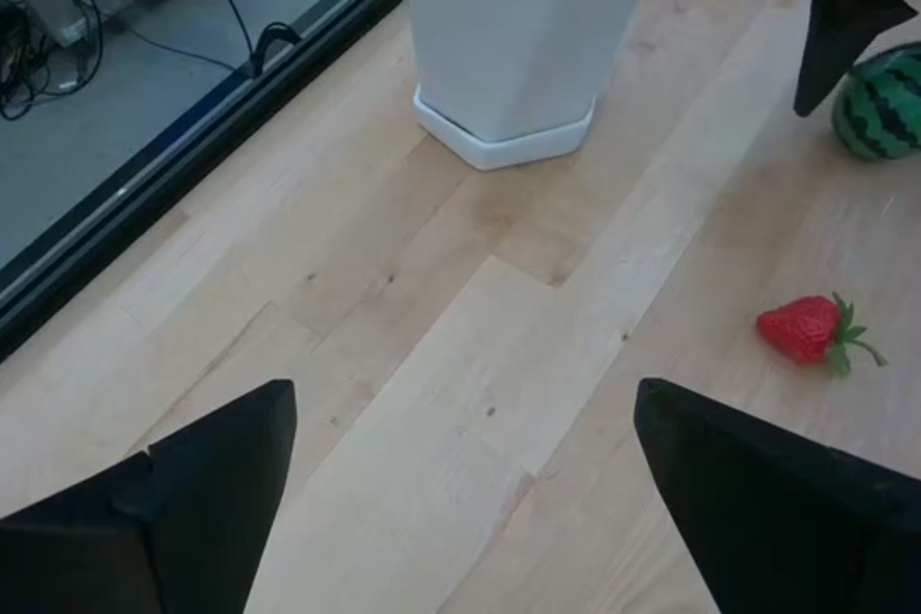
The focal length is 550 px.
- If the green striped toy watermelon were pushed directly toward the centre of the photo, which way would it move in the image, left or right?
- Left.
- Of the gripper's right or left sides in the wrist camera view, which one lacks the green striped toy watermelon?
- Left.
